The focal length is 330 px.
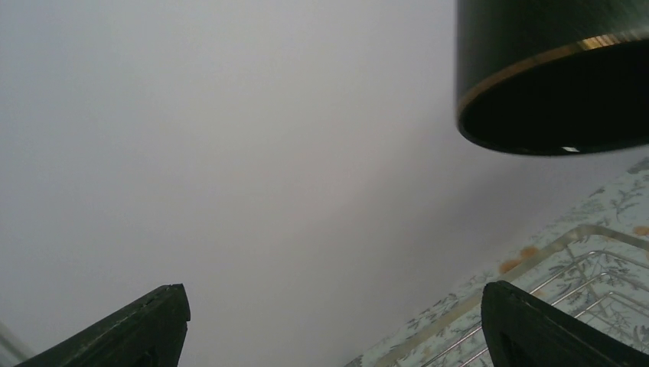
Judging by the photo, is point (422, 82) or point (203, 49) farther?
point (422, 82)

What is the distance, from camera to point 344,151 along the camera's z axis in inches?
18.41

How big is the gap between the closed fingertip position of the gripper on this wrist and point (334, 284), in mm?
433

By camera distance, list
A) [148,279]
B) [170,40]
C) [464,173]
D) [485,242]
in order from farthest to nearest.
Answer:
[485,242]
[464,173]
[148,279]
[170,40]

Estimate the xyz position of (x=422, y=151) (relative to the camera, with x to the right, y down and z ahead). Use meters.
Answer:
(0.144, -0.046, 0.491)

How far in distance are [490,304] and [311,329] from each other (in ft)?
1.569

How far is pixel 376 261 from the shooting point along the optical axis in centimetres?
51.5

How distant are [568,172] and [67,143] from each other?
29.13 inches

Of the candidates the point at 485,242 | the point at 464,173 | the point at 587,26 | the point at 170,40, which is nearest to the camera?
the point at 587,26

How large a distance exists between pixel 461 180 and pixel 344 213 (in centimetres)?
19.2

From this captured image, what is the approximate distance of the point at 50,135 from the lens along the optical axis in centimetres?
39.6

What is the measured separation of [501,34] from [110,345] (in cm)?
12.7

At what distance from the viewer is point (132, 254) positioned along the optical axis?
1.455 feet

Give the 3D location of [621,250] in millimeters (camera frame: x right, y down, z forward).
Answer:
(406, 93, 449)

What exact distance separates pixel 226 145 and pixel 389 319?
377 millimetres

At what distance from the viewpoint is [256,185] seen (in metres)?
0.454

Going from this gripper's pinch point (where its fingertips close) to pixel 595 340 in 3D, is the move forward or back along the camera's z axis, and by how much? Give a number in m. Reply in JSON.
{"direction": "back", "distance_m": 0.036}

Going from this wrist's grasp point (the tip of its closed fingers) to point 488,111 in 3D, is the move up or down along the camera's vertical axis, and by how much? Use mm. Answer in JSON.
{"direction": "up", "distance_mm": 66}

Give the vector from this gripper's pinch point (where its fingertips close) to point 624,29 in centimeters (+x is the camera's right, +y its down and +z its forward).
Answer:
(7.3, -7.3, -1.3)

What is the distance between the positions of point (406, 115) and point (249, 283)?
332mm

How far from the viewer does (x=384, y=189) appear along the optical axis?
492 mm

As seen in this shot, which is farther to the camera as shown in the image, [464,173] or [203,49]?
[464,173]

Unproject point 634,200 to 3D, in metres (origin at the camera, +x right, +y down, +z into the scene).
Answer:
(0.479, 0.028, 0.508)

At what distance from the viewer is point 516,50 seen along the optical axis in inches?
3.71

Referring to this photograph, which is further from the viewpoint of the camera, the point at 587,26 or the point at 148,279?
the point at 148,279

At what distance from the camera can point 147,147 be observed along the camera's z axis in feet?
1.372

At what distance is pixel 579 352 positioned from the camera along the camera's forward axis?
0.058m
